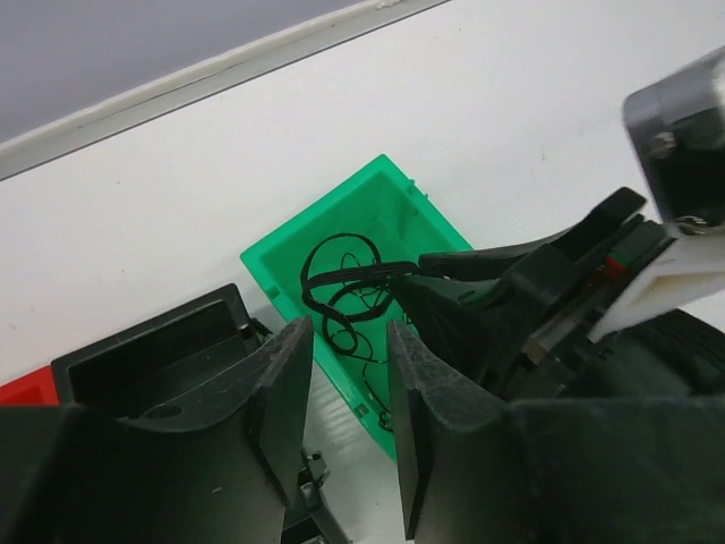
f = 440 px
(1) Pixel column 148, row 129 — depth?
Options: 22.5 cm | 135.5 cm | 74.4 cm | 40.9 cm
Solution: 40.9 cm
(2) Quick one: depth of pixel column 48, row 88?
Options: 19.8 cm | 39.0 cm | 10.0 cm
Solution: 39.0 cm
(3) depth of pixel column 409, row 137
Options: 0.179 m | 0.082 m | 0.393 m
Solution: 0.393 m
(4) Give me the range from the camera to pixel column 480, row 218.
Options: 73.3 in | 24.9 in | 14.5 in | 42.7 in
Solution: 14.5 in
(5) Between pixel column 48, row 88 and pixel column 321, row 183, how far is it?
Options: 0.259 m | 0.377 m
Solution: 0.259 m
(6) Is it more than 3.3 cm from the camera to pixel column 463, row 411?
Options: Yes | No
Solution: Yes
